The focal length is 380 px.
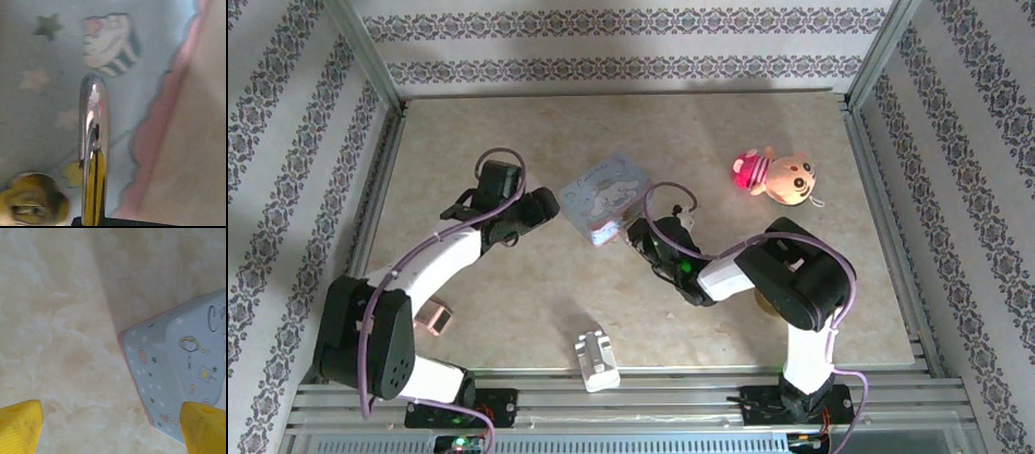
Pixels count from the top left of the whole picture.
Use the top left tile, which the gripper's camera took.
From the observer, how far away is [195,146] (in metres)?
0.112

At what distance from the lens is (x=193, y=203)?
11.0 centimetres

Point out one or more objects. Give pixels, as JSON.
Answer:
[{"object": "pale blue tin", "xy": [78, 28]}]

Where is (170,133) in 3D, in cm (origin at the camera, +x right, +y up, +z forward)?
(1.8, -0.7, 12.1)

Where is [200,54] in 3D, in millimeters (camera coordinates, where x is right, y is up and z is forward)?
(26, 18, 113)

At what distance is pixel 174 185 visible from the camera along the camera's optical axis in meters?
0.118

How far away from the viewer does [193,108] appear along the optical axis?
114 millimetres

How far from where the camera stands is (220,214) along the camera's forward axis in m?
0.102

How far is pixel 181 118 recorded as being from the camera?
11.8cm

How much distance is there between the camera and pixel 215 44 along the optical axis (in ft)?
0.357

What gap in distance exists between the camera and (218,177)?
4.07 inches
